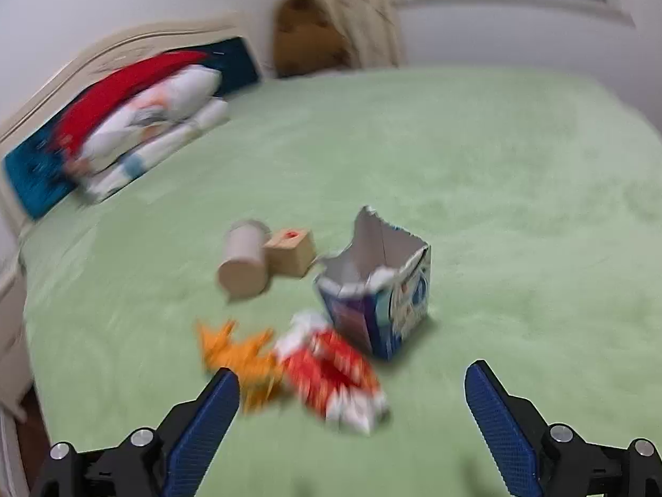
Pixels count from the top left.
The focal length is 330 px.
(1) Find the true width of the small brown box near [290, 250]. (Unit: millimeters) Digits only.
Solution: 49
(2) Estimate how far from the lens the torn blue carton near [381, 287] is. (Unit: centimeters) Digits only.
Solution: 17.8
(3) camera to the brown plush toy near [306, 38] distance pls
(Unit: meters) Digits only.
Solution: 1.713
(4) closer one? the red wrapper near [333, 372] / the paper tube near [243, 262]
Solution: red wrapper
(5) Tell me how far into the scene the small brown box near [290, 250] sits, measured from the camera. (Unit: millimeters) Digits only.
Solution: 294
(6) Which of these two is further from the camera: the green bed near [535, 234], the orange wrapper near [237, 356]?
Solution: green bed
